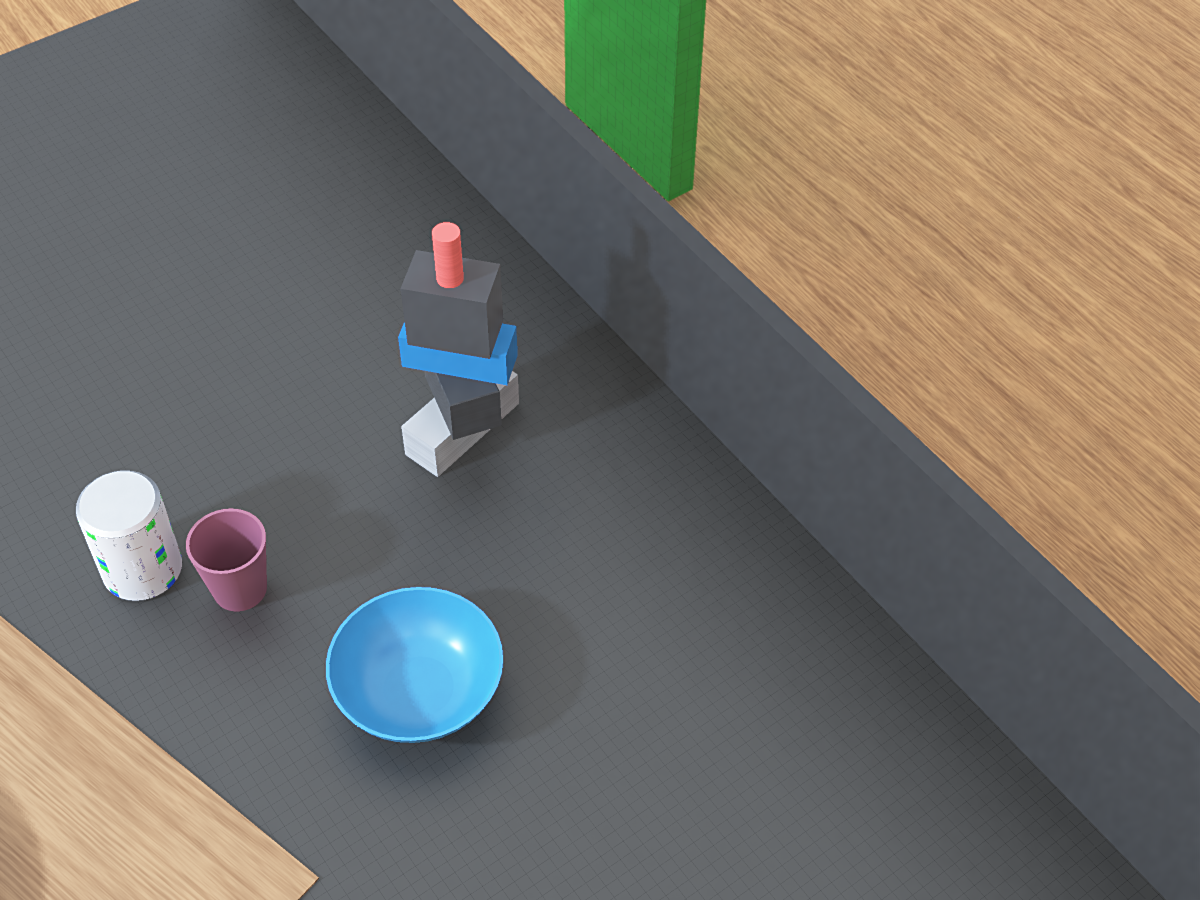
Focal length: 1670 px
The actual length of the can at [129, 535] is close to 0.12 metres.
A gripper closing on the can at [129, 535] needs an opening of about 0.07 metres.
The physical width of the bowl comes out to 0.15 metres.
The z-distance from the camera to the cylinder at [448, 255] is 1.46 metres.
